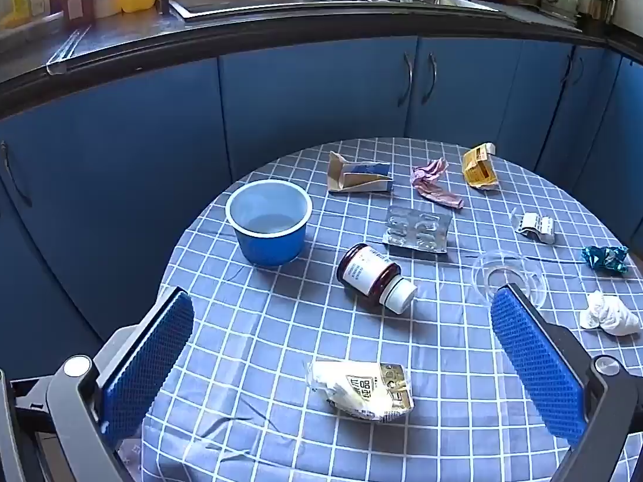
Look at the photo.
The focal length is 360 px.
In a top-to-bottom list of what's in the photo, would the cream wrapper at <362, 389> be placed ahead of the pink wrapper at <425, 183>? No.
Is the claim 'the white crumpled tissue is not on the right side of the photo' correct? No.
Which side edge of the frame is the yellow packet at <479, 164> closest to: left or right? Right.
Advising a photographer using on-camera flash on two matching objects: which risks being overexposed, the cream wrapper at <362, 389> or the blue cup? The cream wrapper.
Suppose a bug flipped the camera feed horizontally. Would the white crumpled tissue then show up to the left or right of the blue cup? Left.
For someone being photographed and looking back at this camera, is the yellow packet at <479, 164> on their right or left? Left.
